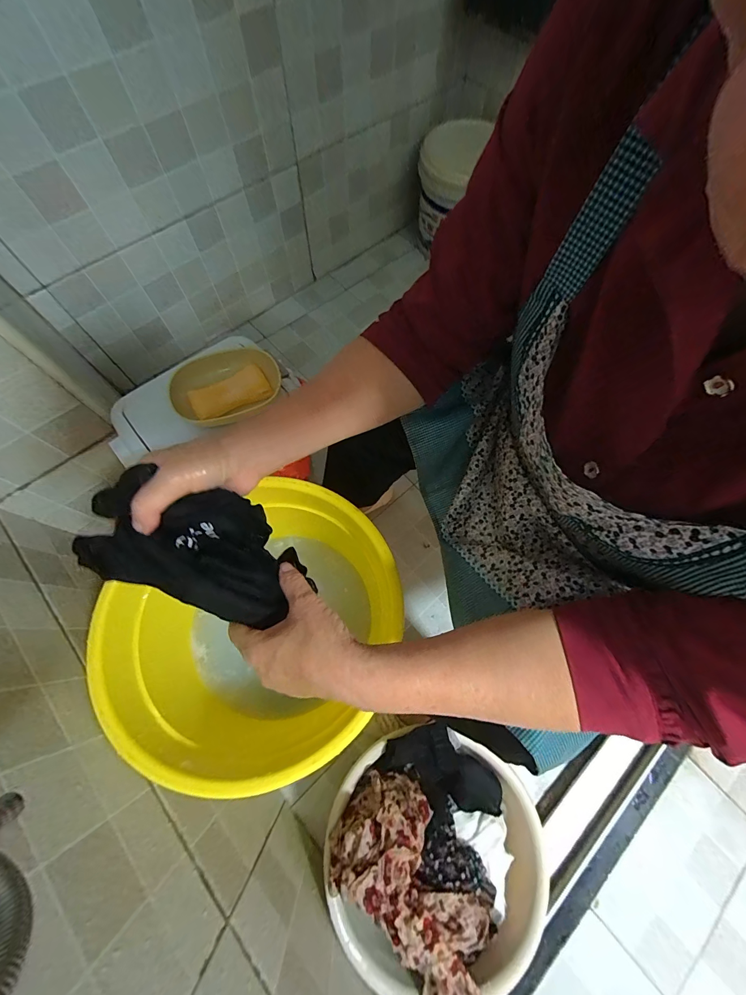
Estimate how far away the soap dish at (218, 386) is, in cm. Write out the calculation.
Edges: (174, 409), (274, 359)
Actual size ≈ 15.9 cm
Apparent size = sqrt((274 - 174)^2 + (409 - 359)^2) = 112 px
Focal length ≈ 360 px
Distance = focal length * actual size / apparent size = 360 * 15.9 / 112 = 51.1 cm
